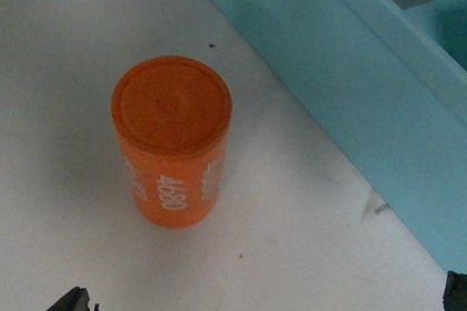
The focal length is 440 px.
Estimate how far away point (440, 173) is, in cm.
18.6
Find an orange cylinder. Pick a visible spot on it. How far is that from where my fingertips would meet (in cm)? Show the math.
Where the fingertips would meet: at (249, 291), depth ≈ 10.0 cm
Orange cylinder: at (170, 106), depth ≈ 16.7 cm
Ahead = object depth − fingertip depth = 16.7 − 10.0 = 6.7 cm
Right of the fingertips ≈ -2.4 cm
Down from the fingertips ≈ -5.5 cm
Straight-line distance = √(ahead² + right² + down²) = √(6.7² + (-2.4)² + (-5.5)²) = 9.0 cm
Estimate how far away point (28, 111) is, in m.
0.25
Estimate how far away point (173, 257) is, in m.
0.22
